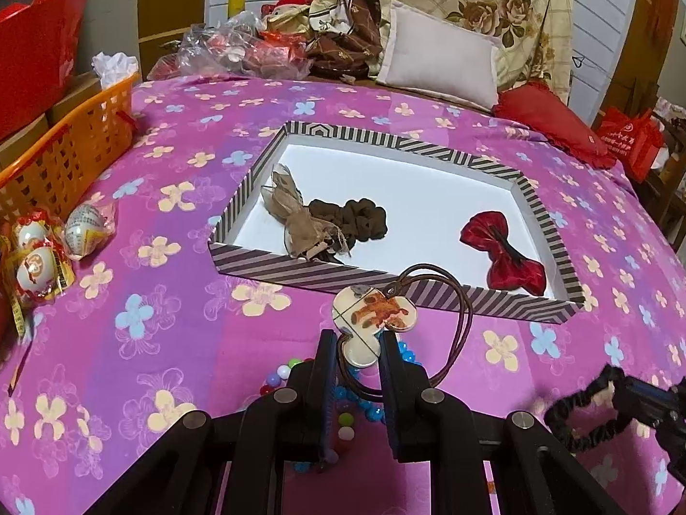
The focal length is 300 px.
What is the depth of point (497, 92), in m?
0.832
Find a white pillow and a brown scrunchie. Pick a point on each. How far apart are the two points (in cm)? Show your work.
White pillow: pixel (433, 57), depth ~ 73.6 cm
Brown scrunchie: pixel (360, 220), depth ~ 26.2 cm
Offset across the image ~ 66.6 cm
Depth offset = 73.6 - 26.2 = 47.4 cm
Straight-line distance = sqrt(offset across the image**2 + depth offset**2) = sqrt(66.6**2 + 47.4**2) = 81.7 cm
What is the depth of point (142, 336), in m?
0.180
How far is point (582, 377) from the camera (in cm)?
20.5
